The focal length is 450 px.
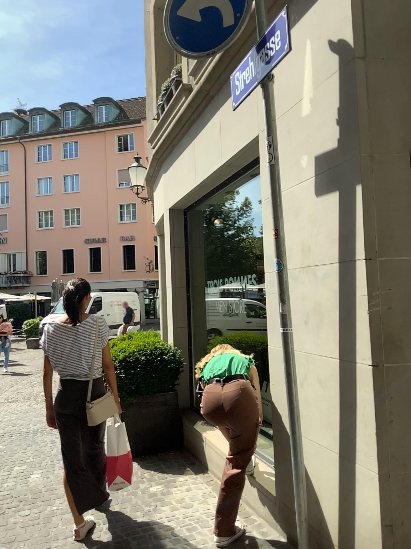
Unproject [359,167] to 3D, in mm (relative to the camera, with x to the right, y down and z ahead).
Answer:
(686, -472, 2035)

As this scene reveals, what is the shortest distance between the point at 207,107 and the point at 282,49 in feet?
5.75

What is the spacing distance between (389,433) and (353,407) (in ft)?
0.62

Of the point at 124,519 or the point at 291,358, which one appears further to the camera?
the point at 124,519

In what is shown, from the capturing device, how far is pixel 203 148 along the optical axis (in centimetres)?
395

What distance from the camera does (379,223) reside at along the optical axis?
78.8 inches

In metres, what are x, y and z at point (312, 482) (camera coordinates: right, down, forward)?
(0.56, 1.11, 2.42)

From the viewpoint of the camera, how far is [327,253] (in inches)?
88.3

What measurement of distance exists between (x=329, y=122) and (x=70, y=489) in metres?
2.72

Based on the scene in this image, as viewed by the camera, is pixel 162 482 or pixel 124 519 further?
pixel 162 482

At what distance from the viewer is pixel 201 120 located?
3.96 meters

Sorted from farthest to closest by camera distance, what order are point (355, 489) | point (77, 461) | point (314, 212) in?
point (77, 461), point (314, 212), point (355, 489)

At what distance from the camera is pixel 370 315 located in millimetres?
1995

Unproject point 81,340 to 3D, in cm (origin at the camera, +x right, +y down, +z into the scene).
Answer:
(-85, 46, 308)

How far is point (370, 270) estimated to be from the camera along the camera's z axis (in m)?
2.01

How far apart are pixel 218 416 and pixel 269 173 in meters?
1.41

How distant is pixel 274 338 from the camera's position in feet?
8.66

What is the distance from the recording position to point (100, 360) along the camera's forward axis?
3.15 meters

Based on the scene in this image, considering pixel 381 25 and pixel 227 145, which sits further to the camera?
pixel 227 145

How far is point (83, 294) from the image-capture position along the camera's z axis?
3111mm

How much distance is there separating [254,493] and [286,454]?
690 mm

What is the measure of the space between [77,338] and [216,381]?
1001 millimetres

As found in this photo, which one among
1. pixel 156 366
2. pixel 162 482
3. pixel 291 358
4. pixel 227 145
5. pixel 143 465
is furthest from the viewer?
pixel 156 366
